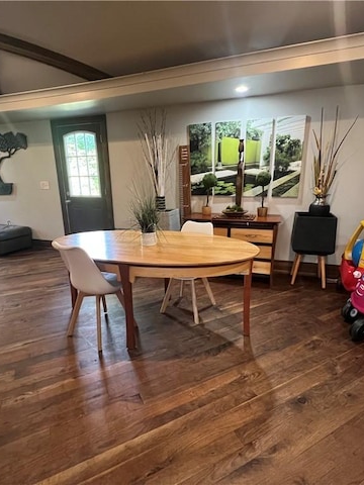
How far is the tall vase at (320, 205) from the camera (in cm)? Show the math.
Opposite edges: (319, 194), (319, 216)
Real span ≈ 25.2 cm
Apparent span = 216 − 194 = 22 px
Focal length ≈ 270 px
Depth = focal length × real span ÷ apparent span = 270 × 25.2 ÷ 22 = 309.3 cm
